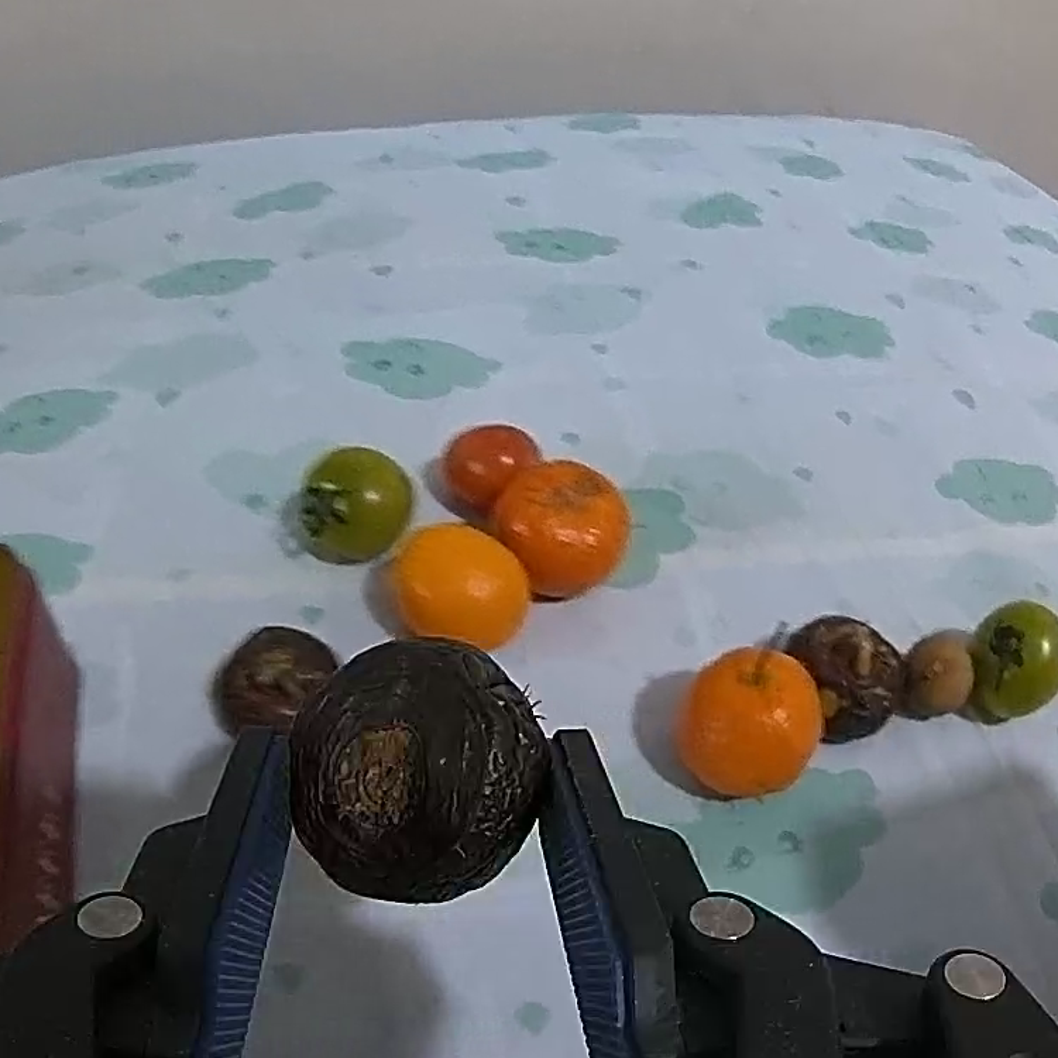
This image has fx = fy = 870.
- the dark brown fruit seen at (418, 758) grip opening: 33 millimetres
- estimated depth of the green tomato seen at (354, 504): 269 millimetres
- depth of the dark round fruit seen at (277, 669): 230 millimetres
